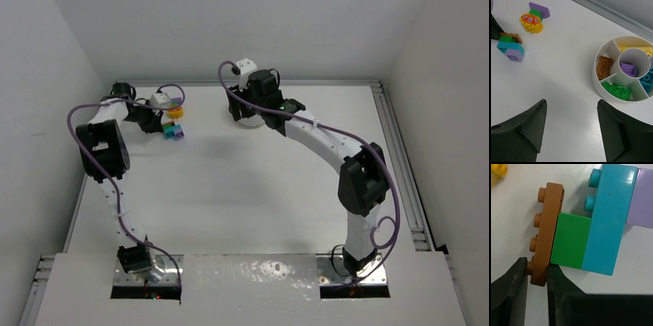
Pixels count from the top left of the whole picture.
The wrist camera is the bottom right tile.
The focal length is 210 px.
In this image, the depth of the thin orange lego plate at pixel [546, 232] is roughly 12.3 cm.
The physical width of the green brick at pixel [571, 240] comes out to 1.8 cm.
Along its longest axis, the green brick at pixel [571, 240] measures 3.0 cm.
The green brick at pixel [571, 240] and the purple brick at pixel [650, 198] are 4.9 cm apart.
